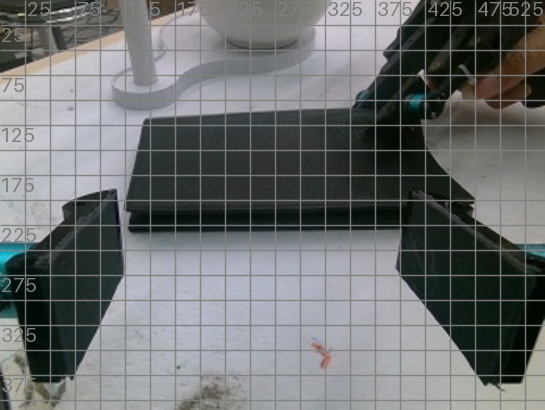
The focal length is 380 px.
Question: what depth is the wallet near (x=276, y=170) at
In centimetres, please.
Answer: 22.2 cm

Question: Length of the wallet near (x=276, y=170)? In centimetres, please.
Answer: 18.4 cm

